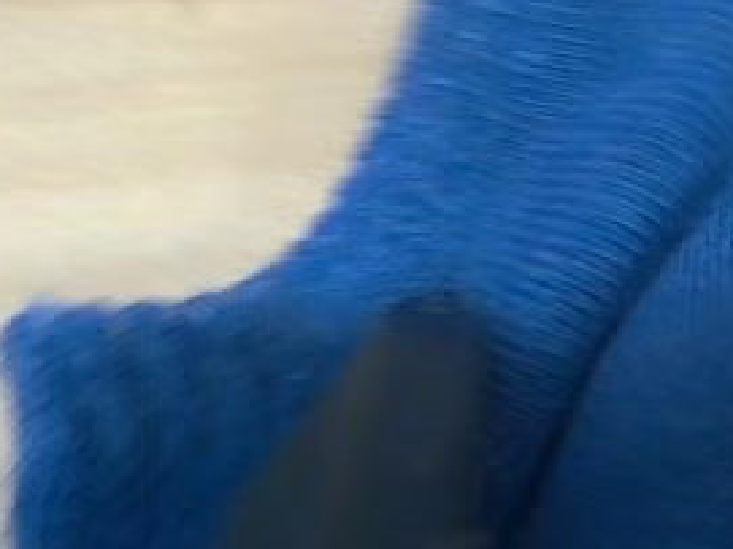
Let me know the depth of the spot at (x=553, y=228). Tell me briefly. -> From the lens, the spot at (x=553, y=228) is about 100 millimeters away.
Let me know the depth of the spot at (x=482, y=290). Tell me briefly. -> From the lens, the spot at (x=482, y=290) is about 100 millimeters away.
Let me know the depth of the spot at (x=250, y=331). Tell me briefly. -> From the lens, the spot at (x=250, y=331) is about 102 millimeters away.
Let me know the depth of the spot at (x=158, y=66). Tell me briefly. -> From the lens, the spot at (x=158, y=66) is about 160 millimeters away.
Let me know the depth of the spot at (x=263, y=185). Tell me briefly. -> From the lens, the spot at (x=263, y=185) is about 149 millimeters away.
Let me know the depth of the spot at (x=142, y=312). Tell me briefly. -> From the lens, the spot at (x=142, y=312) is about 103 millimeters away.
